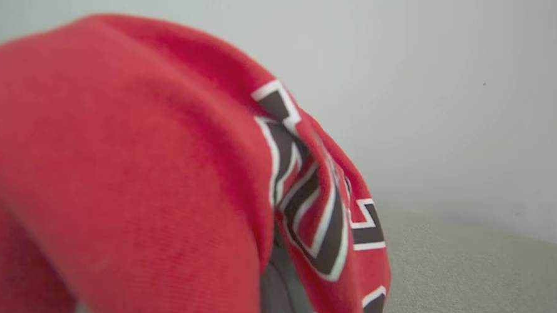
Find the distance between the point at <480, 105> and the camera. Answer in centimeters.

I'd estimate 62.1 cm.

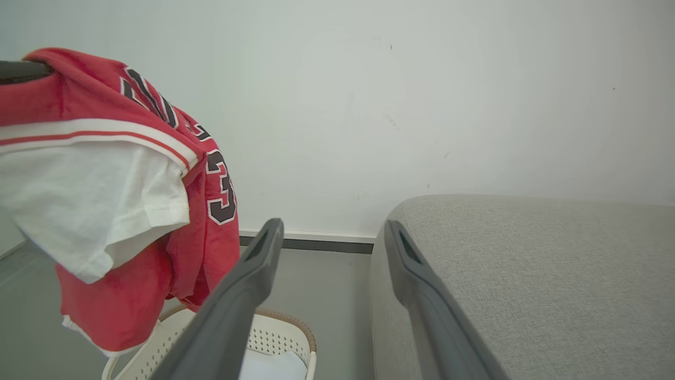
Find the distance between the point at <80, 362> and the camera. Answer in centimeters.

I'd estimate 51.2 cm.

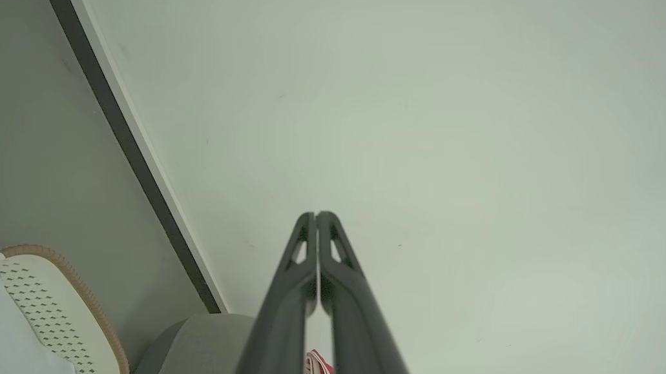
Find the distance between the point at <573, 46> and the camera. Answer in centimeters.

I'd estimate 56.2 cm.

